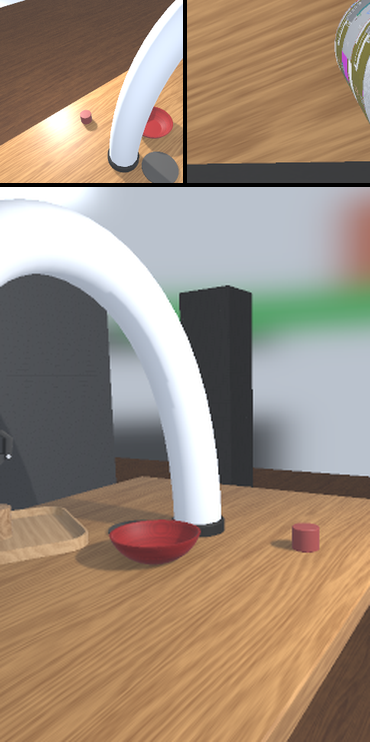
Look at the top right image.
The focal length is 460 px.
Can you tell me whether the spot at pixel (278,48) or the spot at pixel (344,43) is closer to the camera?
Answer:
spot at pixel (344,43)
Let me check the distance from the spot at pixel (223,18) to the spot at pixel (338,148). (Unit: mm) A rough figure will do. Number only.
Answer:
107
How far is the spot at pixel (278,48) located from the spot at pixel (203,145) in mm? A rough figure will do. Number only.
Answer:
78
